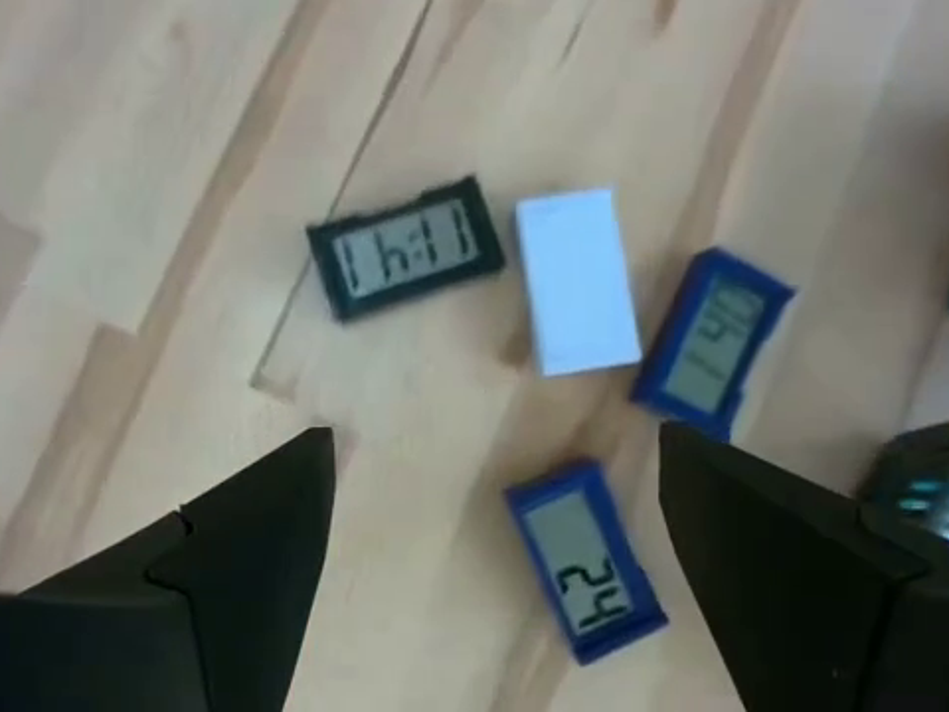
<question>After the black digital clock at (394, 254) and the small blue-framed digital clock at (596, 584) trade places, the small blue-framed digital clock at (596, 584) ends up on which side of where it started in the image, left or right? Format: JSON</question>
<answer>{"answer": "left"}</answer>
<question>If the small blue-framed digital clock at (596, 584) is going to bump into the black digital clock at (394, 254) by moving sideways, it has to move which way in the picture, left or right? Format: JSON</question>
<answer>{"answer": "left"}</answer>
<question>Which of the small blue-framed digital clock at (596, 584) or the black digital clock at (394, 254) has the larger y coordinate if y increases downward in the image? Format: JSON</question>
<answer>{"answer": "the small blue-framed digital clock"}</answer>
